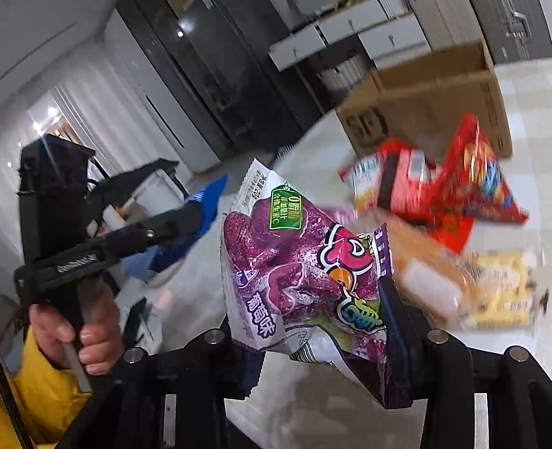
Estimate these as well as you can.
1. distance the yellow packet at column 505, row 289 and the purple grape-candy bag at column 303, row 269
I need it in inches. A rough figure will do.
Close to 6 inches.
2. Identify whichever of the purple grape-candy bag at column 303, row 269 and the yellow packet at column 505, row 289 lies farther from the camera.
The yellow packet, I'd say.
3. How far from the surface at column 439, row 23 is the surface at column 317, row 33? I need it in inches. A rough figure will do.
They're about 31 inches apart.
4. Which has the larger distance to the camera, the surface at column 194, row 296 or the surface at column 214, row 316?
The surface at column 194, row 296 is deeper.
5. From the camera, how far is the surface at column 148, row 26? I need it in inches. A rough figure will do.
Depth: 90 inches.
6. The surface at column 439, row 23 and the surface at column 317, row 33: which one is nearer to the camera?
Looks like the surface at column 439, row 23.
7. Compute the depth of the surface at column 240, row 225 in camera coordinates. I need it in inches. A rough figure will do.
Approximately 5 inches.
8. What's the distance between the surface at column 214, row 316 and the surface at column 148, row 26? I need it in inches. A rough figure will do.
It comes to 128 inches.
